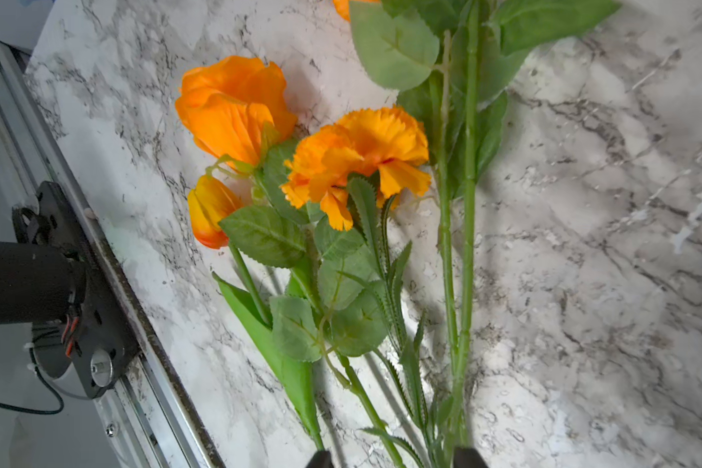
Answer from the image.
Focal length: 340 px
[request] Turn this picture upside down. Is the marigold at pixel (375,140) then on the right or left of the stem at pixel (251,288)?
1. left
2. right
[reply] 1
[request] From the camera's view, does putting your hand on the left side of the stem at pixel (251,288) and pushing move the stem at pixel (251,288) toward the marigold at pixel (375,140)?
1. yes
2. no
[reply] 1
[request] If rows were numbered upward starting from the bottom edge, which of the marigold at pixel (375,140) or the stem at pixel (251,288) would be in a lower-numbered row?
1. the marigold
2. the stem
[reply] 2
